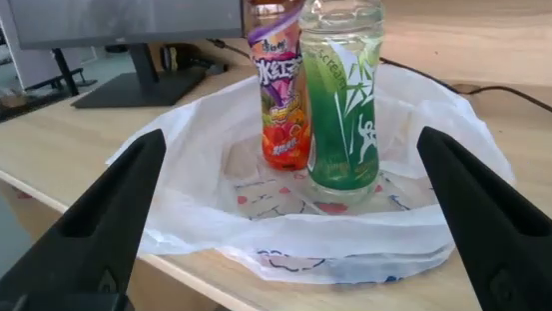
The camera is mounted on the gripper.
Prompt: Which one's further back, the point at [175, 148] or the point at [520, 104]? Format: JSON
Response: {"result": "point at [520, 104]"}

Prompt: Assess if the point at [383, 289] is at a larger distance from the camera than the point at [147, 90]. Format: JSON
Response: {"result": false}

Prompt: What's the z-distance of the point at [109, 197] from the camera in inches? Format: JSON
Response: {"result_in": 3.4}

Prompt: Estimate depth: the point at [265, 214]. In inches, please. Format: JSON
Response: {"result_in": 12.8}

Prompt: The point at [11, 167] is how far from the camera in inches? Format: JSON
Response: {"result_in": 17.6}

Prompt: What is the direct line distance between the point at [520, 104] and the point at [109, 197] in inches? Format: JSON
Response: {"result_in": 22.1}

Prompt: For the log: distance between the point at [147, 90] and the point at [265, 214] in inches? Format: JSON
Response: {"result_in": 18.1}

